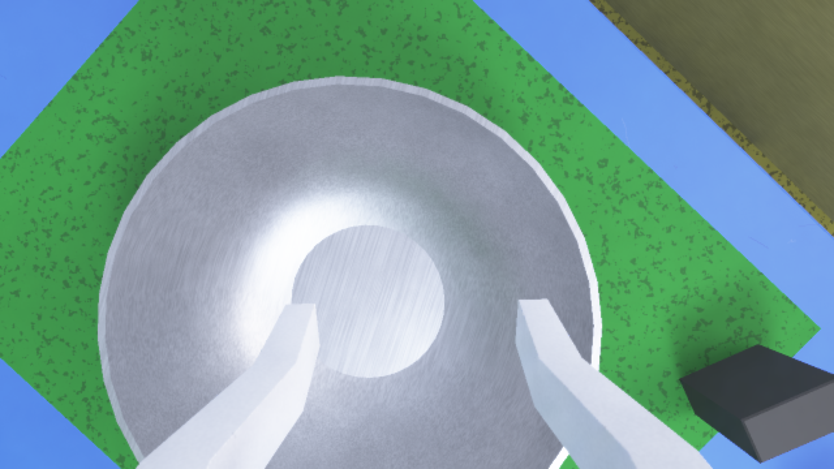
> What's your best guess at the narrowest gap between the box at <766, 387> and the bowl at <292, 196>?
roughly 0.072 metres
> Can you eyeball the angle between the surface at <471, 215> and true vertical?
roughly 43 degrees
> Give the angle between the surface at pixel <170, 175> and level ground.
roughly 78 degrees
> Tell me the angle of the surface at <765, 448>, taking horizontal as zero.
roughly 1 degree
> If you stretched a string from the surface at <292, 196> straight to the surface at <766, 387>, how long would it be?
roughly 0.235 metres
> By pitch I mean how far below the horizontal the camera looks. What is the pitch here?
roughly 87 degrees
